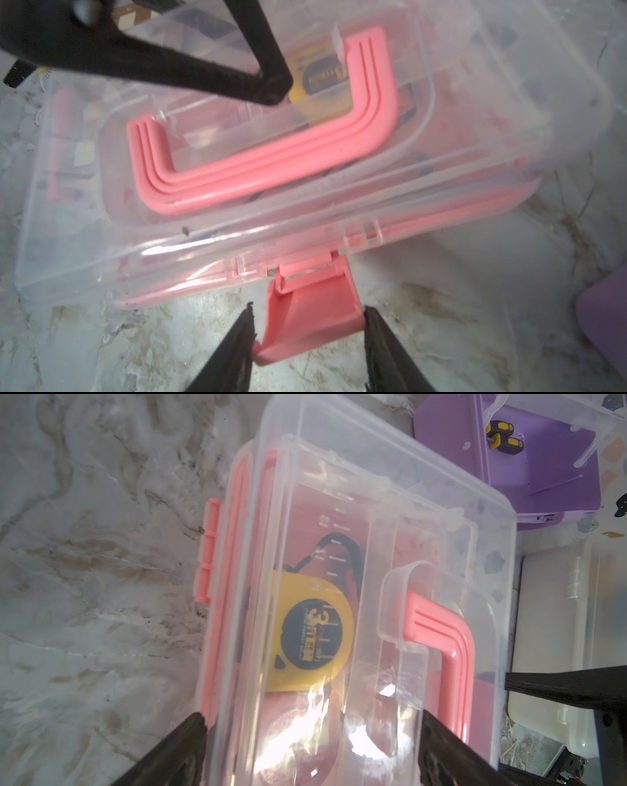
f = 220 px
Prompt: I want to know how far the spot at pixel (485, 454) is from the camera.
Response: 0.193 m

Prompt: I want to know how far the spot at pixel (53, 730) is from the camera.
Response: 0.136 m

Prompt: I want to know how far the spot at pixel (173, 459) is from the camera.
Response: 0.162 m

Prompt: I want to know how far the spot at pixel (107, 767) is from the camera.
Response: 0.147 m

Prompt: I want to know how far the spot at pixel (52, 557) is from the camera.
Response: 0.136 m

